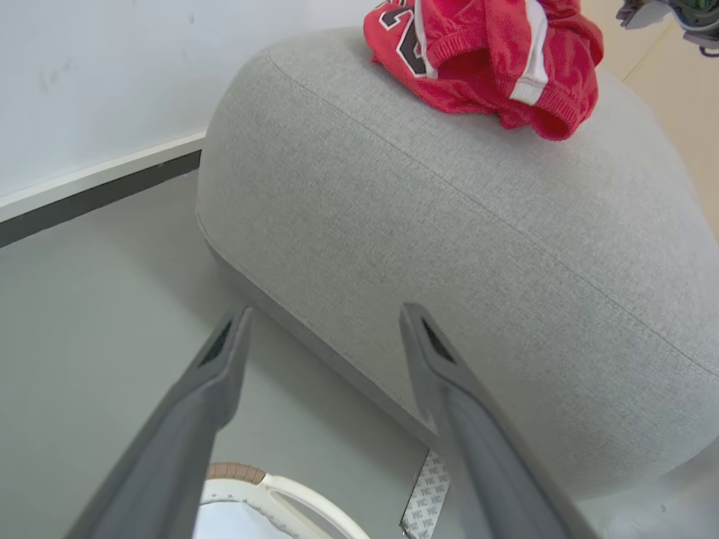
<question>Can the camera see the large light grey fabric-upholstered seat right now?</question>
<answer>yes</answer>
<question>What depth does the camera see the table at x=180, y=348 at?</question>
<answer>No table in view, so I can't say.</answer>
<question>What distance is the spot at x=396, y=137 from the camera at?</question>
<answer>about 31.5 cm</answer>
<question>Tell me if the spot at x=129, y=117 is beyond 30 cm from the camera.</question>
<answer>yes</answer>
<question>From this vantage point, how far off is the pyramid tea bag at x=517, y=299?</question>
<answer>The camera can't see the pyramid tea bag from here.</answer>
